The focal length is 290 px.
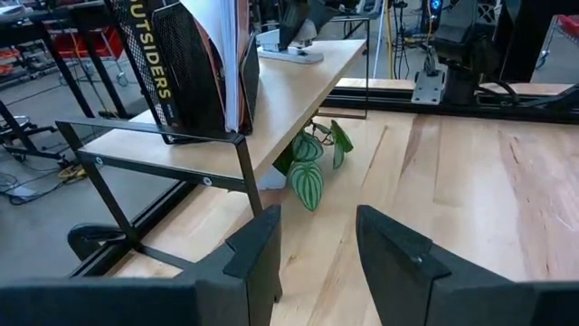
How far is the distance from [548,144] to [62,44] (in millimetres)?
4088

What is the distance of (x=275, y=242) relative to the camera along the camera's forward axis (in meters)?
0.087

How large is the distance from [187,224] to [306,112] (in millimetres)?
225

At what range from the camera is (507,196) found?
0.361 m

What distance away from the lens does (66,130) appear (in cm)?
26.7

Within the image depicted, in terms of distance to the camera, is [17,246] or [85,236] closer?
[85,236]

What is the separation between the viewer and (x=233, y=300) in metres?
0.050

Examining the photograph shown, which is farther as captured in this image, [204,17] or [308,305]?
[308,305]

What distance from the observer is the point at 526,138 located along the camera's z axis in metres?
0.456

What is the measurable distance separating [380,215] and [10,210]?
2415mm

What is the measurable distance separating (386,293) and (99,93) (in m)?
3.614

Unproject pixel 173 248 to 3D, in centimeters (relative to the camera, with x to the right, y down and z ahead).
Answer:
(-14.6, 10.1, 35.8)

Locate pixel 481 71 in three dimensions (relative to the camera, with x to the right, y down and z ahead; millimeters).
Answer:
(322, -160, 493)

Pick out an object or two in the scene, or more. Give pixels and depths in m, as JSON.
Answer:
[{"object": "shelf board", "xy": [298, 87], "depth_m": 0.344}]

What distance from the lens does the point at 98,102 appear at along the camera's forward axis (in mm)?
2824

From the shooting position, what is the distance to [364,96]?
616mm

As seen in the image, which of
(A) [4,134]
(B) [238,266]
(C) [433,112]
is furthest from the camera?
(A) [4,134]

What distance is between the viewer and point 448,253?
69mm
